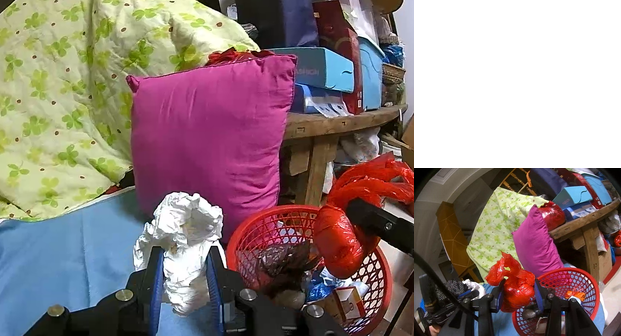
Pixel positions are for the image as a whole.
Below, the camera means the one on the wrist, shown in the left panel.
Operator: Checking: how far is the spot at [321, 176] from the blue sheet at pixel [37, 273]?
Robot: approx. 32.6 in
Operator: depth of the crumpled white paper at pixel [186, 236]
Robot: approx. 4.6 in
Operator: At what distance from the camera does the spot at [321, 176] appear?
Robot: approx. 24.3 in
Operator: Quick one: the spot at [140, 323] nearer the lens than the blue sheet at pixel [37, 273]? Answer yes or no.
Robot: yes
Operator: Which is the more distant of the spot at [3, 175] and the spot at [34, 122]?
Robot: the spot at [34, 122]
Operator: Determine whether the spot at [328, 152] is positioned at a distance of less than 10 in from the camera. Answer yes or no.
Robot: no
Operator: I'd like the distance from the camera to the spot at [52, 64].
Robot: approx. 29.6 in
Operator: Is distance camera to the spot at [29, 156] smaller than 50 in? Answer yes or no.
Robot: yes
